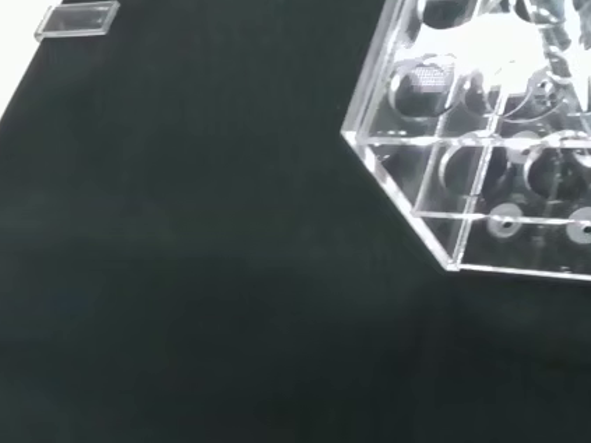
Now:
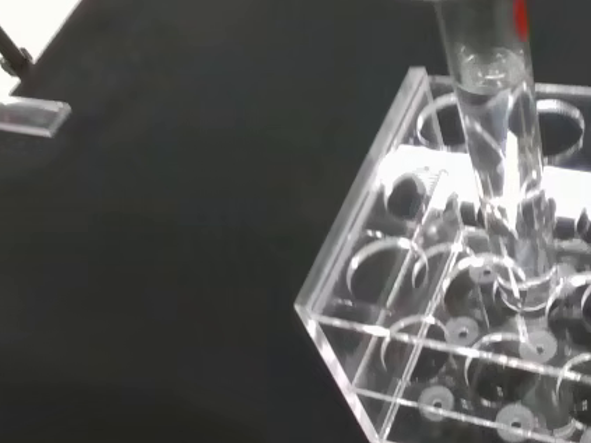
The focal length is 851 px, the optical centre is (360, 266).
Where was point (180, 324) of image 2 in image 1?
[252, 189]
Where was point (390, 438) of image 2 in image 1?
[464, 261]
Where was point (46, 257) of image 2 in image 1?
[120, 149]
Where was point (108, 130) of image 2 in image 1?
[155, 17]
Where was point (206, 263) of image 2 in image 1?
[267, 127]
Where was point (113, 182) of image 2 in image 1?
[169, 66]
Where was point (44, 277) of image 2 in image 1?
[120, 167]
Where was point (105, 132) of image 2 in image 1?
[153, 19]
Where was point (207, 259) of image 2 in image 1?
[267, 123]
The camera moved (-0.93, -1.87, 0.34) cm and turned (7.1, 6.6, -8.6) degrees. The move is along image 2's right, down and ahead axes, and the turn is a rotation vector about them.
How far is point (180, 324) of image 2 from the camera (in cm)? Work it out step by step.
Match in image 1: (252, 189)
Lens distortion: small
Corrected for the turn = (252, 189) rotated by (-7.1, -6.6, 8.6) degrees = (157, 271)
Shift in y = 271 - 324 = -53 px
Pixels from centre = 271 - 266 = 5 px
Depth = (focal length * move down - pixels from centre * move ahead) / shift = (851 * (-1.87) - 5 * 0.34) / (-53) = (-1591.37 - 1.7) / (-53) = -1593.07 / (-53) = 30.1 cm
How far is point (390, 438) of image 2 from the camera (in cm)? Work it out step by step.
Match in image 1: (464, 261)
Lens distortion: small
Corrected for the turn = (464, 261) rotated by (-7.1, -6.6, 8.6) degrees = (358, 375)
Shift in y = 375 - 438 = -63 px
Pixels from centre = 375 - 266 = 109 px
Depth = (focal length * move down - pixels from centre * move ahead) / shift = (851 * (-1.87) - 109 * 0.34) / (-63) = (-1591.37 - 37.06) / (-63) = -1628.43 / (-63) = 25.8 cm
